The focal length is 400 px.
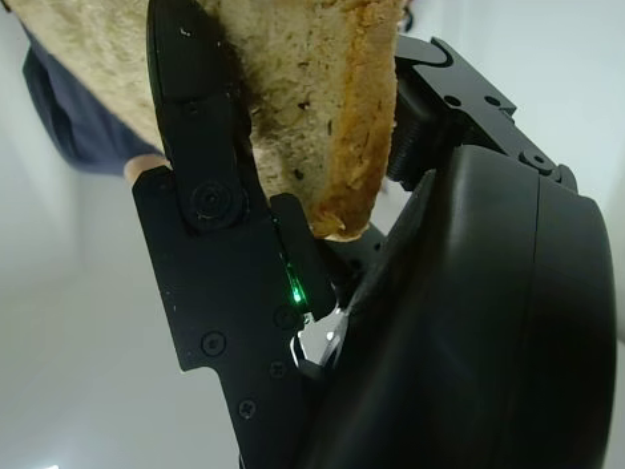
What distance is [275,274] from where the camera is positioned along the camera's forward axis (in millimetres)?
80

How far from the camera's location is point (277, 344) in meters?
0.078

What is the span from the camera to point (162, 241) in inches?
3.10

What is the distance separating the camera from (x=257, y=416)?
7.7 cm

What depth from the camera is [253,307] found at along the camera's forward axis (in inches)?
3.11

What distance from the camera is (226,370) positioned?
0.255 feet

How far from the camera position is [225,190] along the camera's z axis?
80 millimetres
